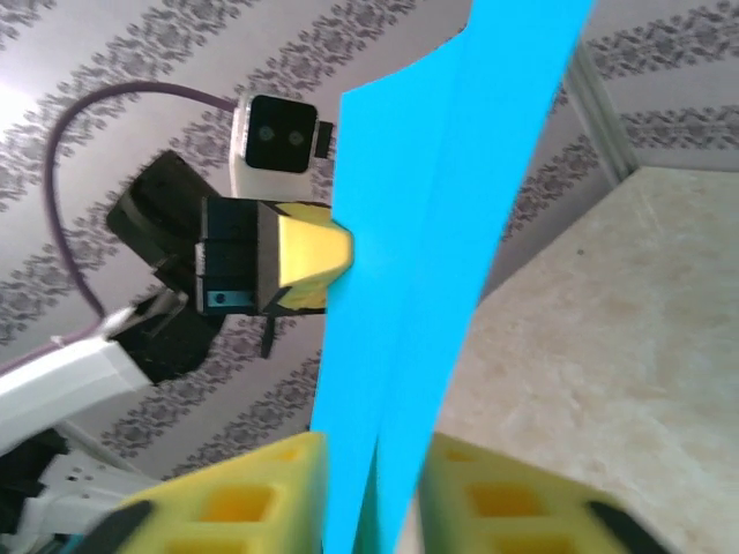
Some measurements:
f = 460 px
depth of the surface at column 621, row 172
(A) 2255 mm
(B) 805 mm
(C) 3775 mm
(D) 1347 mm
(B) 805 mm

Compute the depth of the surface at column 82, row 54 in camera coordinates.
(A) 598 mm
(B) 363 mm
(A) 598 mm

what is distance of the surface at column 629, row 120 to the camera
(A) 159 mm
(B) 450 mm
(C) 757 mm
(D) 267 mm
(C) 757 mm

Depth estimate for the surface at column 219, row 167, please.
(A) 3251 mm
(B) 680 mm
(C) 1487 mm
(B) 680 mm

